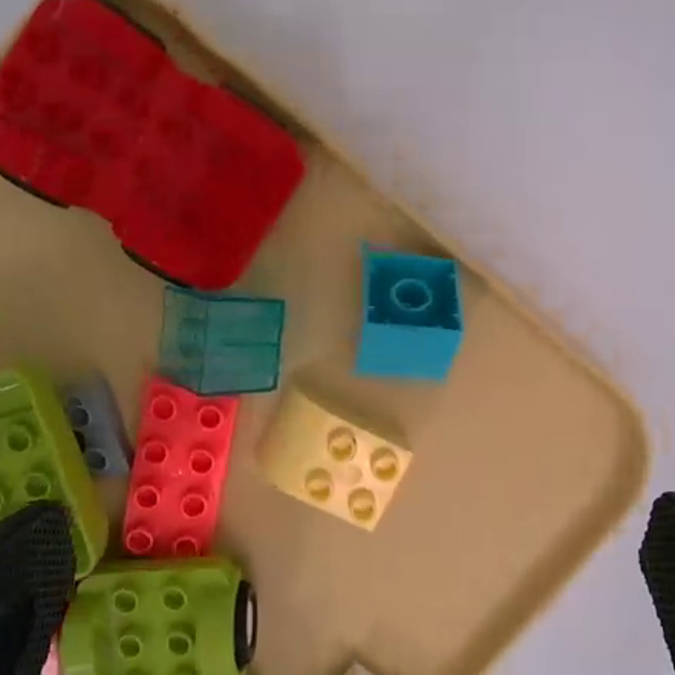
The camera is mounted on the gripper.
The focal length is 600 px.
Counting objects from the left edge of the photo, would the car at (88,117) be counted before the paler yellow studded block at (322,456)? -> Yes.
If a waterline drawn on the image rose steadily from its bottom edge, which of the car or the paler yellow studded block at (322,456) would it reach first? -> The paler yellow studded block.
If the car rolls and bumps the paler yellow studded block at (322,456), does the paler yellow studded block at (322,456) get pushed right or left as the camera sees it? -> Right.
